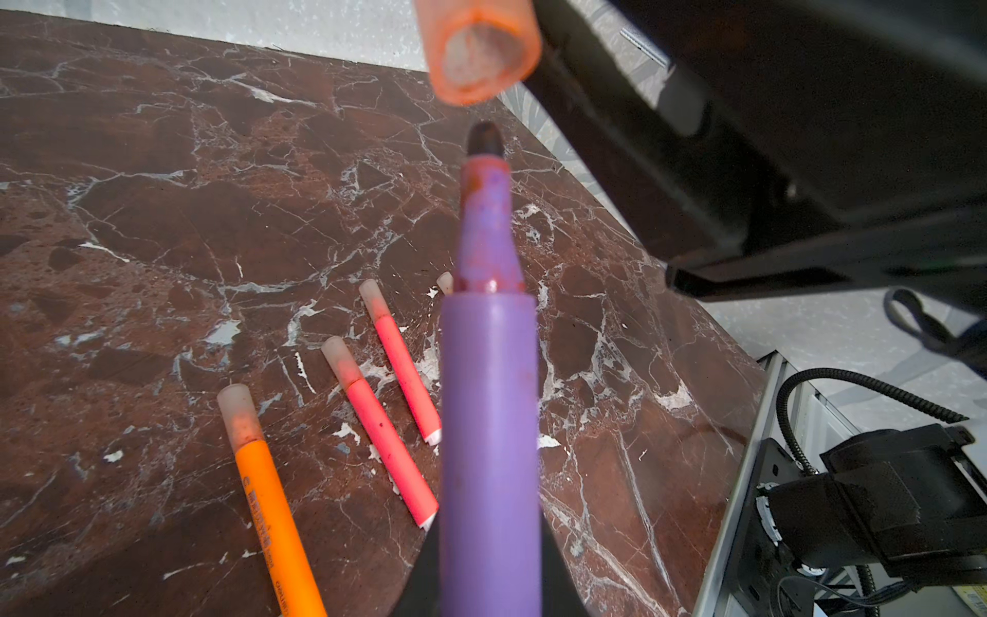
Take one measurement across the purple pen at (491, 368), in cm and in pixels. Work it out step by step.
True span ≈ 1.6 cm
Edges: (441, 368), (537, 368)
Apparent span = 537 - 441 = 96 px
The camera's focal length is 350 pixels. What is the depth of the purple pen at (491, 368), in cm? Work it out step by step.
Depth = focal length × true span / apparent span = 350 × 1.6 / 96 = 5.8 cm
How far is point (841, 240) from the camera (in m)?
0.049
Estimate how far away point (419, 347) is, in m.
0.285
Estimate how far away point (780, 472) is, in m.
0.371
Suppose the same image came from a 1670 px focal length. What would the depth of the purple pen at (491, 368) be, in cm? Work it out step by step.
Depth = focal length × true span / apparent span = 1670 × 1.6 / 96 = 27.8 cm
